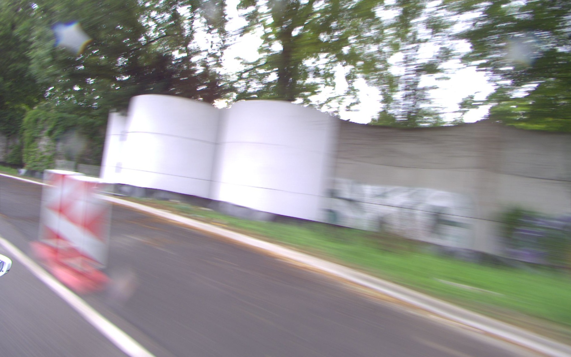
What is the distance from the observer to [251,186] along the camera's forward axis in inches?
413

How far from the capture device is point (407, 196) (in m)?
11.2

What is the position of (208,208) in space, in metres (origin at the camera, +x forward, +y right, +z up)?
(11.43, -3.04, -0.83)

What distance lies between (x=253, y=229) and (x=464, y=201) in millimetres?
6833

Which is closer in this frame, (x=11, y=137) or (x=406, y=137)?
(x=406, y=137)

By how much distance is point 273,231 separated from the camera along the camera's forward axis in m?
7.66

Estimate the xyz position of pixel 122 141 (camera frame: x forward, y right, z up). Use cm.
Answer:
(1414, -792, 209)

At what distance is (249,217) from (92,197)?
546 cm

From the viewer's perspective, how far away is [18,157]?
74.3 feet

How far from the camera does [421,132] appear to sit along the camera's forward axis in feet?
36.3

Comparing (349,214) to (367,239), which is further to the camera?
(349,214)

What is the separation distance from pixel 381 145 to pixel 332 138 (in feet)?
6.95

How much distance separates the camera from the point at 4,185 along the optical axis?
464 inches

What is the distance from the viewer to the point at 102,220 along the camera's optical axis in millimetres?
7135

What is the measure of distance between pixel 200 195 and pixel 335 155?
5.69 metres

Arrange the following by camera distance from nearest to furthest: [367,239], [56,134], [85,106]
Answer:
[367,239]
[56,134]
[85,106]

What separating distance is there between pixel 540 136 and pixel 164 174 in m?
13.3

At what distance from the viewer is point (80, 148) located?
743 inches

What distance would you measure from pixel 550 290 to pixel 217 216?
777cm

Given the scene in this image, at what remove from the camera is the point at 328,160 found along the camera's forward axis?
429 inches

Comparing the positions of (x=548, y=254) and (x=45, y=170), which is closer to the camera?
(x=548, y=254)

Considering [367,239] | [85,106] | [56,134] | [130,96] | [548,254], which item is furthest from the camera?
[85,106]

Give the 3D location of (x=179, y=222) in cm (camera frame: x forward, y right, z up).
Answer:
(849, -311, -99)
